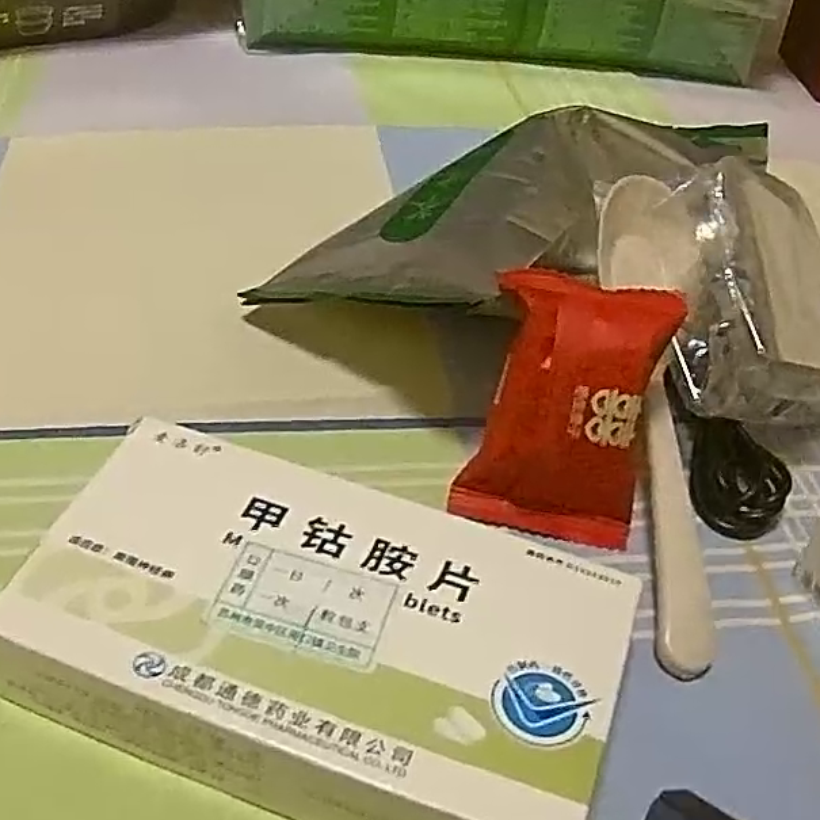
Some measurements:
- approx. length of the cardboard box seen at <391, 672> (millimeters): 116
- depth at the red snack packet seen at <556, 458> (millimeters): 237
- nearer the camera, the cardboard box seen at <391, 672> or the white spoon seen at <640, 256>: cardboard box
